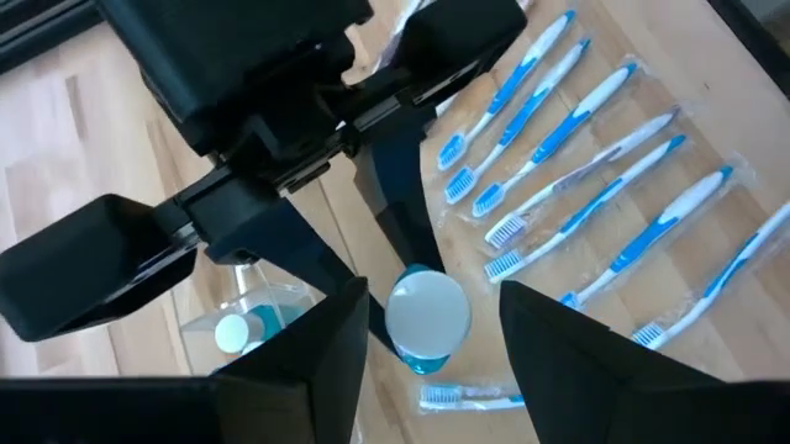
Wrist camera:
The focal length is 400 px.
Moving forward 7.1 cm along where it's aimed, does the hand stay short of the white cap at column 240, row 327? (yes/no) yes
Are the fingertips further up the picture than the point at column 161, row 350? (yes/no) yes
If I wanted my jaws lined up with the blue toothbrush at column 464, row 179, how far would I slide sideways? right 4.3 cm
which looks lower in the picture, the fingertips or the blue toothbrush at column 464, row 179 the fingertips
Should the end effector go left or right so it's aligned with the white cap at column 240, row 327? left
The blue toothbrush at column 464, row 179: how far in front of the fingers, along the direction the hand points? 22.4 cm
